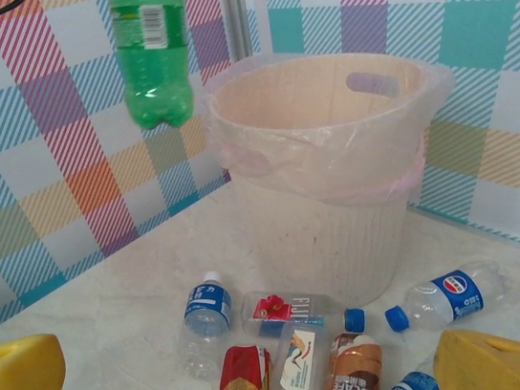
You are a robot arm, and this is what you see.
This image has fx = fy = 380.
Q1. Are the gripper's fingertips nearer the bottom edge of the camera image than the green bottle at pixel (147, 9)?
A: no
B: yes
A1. B

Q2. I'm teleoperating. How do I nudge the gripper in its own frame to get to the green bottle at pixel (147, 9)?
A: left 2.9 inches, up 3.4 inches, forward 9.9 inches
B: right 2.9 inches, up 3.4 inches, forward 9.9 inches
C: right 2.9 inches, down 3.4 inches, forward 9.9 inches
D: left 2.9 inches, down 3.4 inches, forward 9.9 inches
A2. A

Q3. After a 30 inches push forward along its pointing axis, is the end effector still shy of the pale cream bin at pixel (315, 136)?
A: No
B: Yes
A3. A

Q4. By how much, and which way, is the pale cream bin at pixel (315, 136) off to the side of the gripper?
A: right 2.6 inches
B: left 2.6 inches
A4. A

